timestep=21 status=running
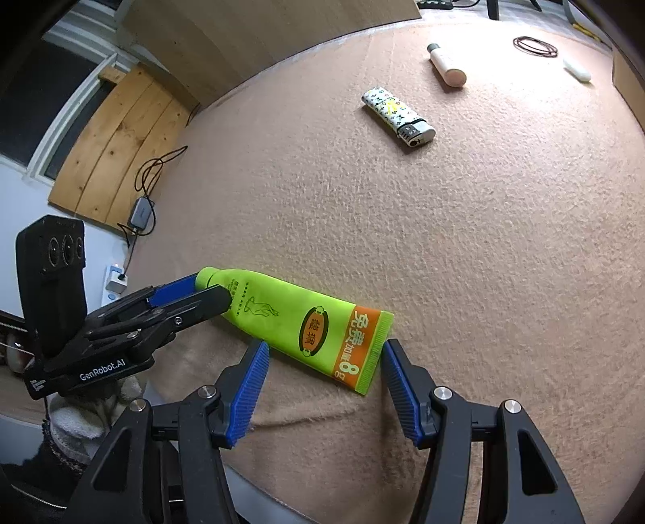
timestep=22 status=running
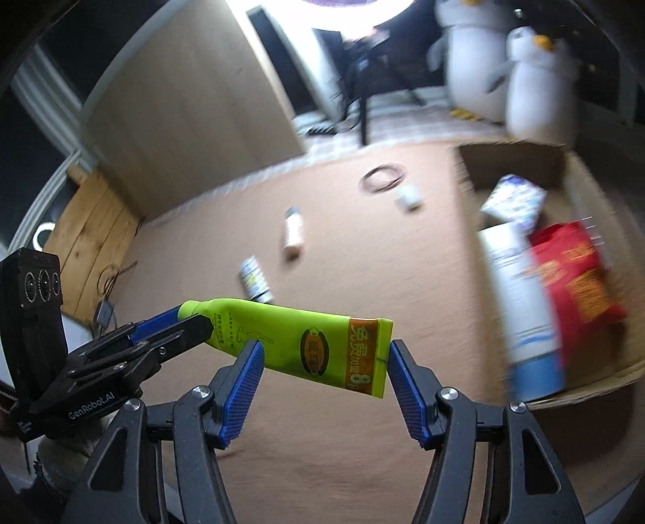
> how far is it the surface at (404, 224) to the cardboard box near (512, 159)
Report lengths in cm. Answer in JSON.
{"result_cm": 16.6}
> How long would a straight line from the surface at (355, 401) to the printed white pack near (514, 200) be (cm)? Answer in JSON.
{"result_cm": 25.2}
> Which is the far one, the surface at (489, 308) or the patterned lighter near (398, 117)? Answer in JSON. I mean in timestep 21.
{"result": "patterned lighter near (398, 117)"}
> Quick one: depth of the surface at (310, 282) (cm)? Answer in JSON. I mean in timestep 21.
{"result_cm": 16.1}
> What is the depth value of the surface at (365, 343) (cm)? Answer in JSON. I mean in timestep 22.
{"result_cm": 11.5}
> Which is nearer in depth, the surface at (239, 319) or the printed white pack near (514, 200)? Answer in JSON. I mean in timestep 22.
{"result": "surface at (239, 319)"}
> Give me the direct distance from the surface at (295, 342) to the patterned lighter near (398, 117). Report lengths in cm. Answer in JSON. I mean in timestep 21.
{"result_cm": 16.8}
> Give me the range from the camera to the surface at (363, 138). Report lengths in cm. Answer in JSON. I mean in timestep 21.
{"result_cm": 17.0}
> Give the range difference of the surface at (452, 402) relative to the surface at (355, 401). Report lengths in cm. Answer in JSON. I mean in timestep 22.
{"result_cm": -13.6}
